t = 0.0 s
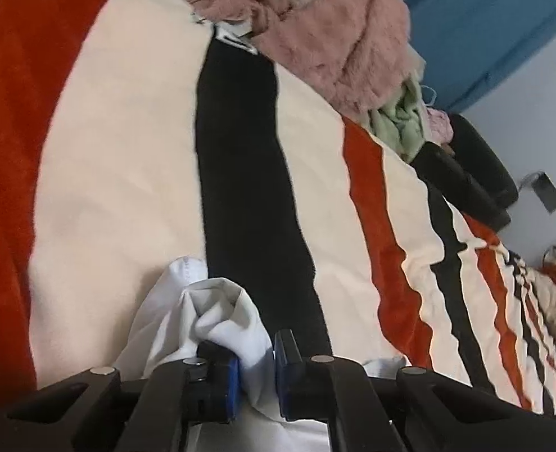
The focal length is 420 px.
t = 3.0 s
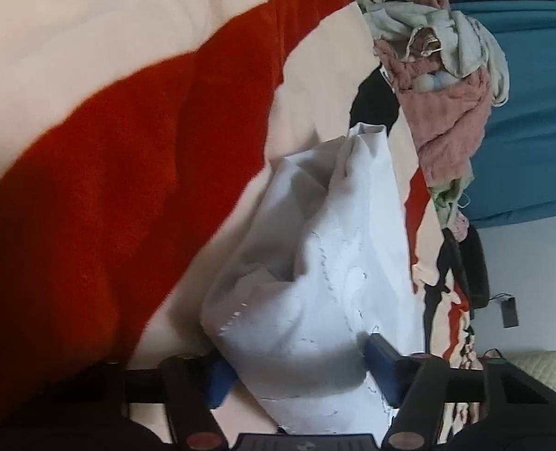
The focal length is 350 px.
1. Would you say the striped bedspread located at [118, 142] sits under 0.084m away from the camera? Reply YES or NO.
NO
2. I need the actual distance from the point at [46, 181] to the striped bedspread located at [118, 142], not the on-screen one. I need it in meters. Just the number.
0.034
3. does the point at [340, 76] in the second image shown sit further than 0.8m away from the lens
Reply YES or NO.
NO
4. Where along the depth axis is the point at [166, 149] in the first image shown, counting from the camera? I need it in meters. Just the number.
0.281
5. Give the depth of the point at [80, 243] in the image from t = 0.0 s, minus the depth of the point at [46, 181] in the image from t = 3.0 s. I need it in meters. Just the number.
0.092
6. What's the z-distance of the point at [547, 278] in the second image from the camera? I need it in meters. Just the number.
1.592
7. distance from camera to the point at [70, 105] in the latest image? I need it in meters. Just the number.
0.103
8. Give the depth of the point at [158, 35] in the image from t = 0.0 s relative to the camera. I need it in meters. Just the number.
0.350
